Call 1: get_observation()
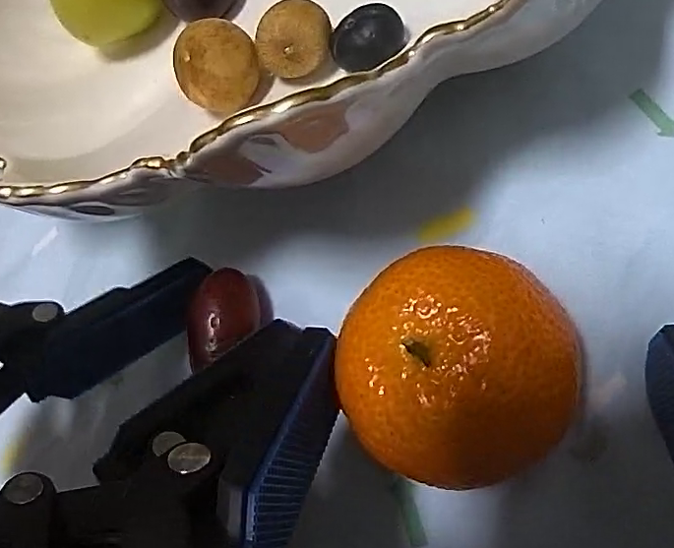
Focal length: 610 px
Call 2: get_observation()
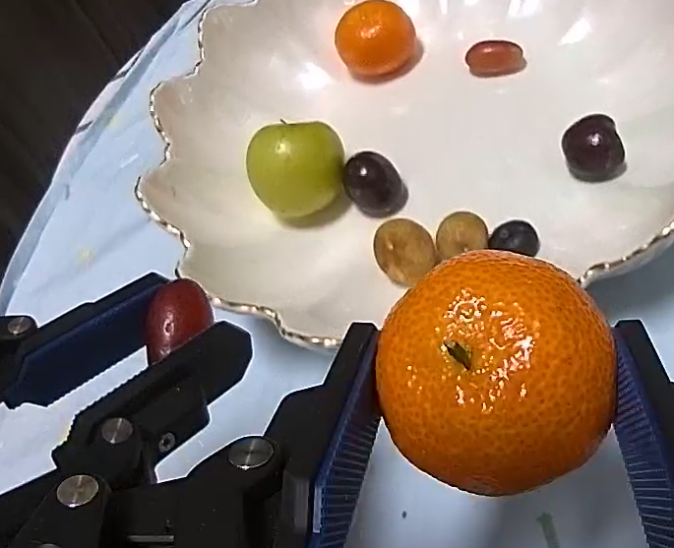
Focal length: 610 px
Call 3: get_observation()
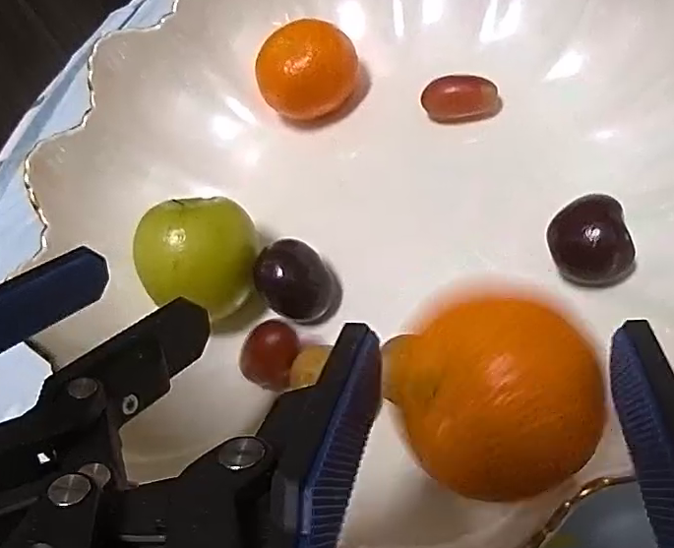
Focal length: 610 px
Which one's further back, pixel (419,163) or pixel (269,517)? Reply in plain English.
I'd go with pixel (419,163).
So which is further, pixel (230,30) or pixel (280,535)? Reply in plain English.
Pixel (230,30) sits farther back.
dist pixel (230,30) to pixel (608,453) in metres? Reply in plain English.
~0.241m
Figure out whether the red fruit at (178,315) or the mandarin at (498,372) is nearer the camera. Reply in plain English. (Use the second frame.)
The mandarin is closest.
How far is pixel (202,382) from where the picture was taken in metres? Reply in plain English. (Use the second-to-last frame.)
Approximately 0.146m.
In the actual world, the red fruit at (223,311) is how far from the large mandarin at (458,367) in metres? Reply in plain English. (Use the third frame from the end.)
The distance is about 0.069m.
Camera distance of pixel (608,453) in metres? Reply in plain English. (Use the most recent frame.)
It's 0.126m away.
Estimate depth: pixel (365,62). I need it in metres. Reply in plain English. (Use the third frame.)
Maybe 0.267m.
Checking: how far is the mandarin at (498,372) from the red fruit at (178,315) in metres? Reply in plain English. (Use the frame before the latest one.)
My estimate is 0.093m.
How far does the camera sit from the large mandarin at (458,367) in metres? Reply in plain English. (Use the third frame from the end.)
The large mandarin at (458,367) sits about 0.097m away.
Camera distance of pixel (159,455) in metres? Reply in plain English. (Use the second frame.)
It's 0.129m away.
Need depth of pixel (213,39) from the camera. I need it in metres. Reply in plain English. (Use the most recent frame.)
The camera is 0.270m from pixel (213,39).
